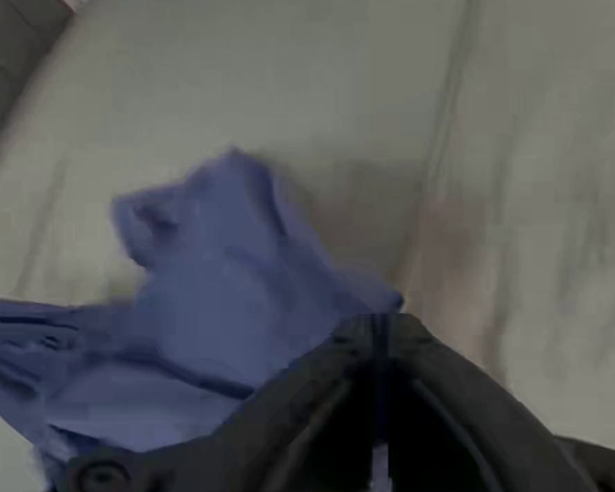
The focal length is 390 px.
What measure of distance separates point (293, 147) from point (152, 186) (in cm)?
15.9

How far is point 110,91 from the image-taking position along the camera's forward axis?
50.7 cm

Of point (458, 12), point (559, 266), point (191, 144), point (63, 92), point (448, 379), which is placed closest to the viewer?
point (448, 379)

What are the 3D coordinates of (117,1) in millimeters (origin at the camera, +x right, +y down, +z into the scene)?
(-461, -517, 716)

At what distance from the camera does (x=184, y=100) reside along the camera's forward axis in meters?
0.401

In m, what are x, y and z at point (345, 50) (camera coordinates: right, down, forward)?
(0.030, -0.172, 0.317)

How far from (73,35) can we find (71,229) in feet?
2.252

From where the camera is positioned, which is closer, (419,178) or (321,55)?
(419,178)

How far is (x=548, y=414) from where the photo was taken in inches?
6.80

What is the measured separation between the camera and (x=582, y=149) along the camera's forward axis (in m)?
0.199

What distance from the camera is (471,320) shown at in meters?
0.207

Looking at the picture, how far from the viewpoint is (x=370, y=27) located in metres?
0.313

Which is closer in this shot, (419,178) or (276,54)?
(419,178)

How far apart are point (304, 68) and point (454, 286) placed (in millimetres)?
236

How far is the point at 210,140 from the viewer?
35.5 cm

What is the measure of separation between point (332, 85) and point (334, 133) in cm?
5.1

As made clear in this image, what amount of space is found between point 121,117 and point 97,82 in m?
0.172

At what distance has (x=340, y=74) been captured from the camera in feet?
1.014

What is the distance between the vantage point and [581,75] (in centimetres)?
21.0

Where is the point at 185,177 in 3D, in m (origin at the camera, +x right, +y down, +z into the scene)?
(-0.114, -0.059, 0.352)

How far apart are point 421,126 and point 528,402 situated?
0.631 feet

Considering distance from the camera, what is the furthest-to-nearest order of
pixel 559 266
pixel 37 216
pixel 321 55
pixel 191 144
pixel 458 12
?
pixel 37 216
pixel 191 144
pixel 321 55
pixel 458 12
pixel 559 266

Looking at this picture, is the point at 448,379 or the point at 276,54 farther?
the point at 276,54
